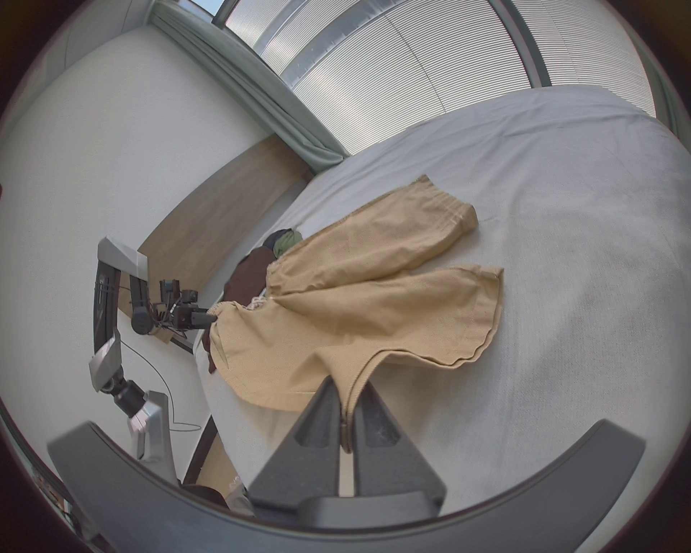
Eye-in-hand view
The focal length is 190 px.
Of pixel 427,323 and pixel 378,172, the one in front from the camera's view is pixel 427,323.
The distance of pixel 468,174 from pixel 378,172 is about 34.7 cm.
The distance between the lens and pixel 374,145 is 96.6 cm.
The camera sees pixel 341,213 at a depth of 51.4 cm.
